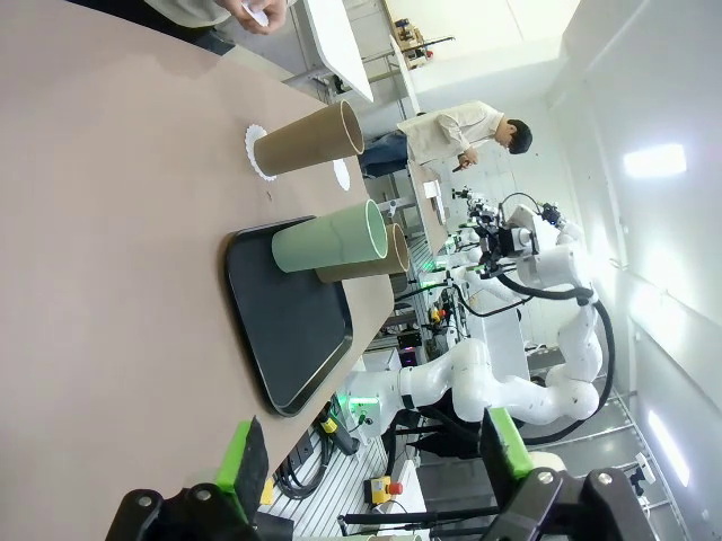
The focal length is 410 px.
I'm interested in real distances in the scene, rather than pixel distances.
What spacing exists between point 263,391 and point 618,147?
12.830 feet

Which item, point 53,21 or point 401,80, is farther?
point 401,80

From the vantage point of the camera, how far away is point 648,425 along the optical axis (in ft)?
10.36

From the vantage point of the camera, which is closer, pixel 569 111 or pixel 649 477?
pixel 649 477

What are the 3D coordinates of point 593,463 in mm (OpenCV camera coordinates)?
(2236, 1805, 3131)

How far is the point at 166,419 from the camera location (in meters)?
0.35

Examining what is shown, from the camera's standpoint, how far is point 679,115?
2042 millimetres

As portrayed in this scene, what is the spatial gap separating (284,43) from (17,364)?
334.5 cm

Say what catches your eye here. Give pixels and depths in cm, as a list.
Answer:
- smooth beige table (102,282): 31.3 cm

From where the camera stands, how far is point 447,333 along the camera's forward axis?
2672 mm

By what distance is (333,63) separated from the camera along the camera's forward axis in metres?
1.19

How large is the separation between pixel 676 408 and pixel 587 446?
101.3 centimetres

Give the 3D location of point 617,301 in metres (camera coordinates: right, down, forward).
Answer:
(2.888, 0.314, 3.917)

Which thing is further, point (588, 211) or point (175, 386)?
point (588, 211)

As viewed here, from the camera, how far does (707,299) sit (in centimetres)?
212.5

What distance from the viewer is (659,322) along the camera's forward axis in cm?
293.6

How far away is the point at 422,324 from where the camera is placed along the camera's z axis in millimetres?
2543

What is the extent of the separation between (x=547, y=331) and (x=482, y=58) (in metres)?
3.50
